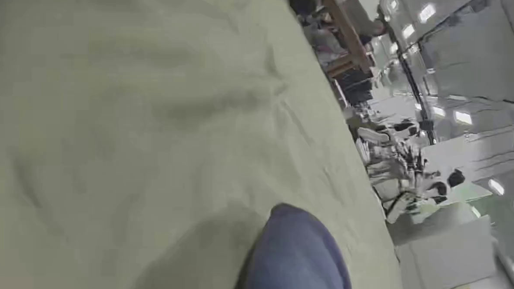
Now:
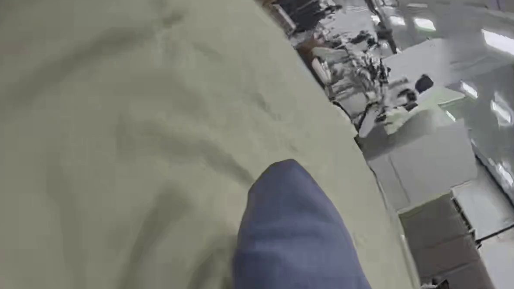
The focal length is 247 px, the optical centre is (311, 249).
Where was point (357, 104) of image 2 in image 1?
[390, 189]
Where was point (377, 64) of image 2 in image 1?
[416, 153]
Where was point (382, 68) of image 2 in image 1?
[419, 158]
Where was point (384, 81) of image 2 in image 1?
[419, 170]
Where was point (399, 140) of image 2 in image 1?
[424, 231]
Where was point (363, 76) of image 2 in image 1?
[400, 163]
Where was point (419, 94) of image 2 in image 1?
[450, 188]
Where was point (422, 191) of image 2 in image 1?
[438, 284]
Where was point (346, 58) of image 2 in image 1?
[386, 142]
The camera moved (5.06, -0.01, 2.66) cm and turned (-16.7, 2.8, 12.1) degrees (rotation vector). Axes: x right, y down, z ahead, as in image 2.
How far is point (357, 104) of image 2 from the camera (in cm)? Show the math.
Match in image 1: (390, 189)
Lens distortion: too large to triangulate
Estimated depth ≈ 332.3 cm
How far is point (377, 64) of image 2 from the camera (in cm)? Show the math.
Match in image 1: (416, 153)
Lens distortion: too large to triangulate
Estimated depth ≈ 229.9 cm
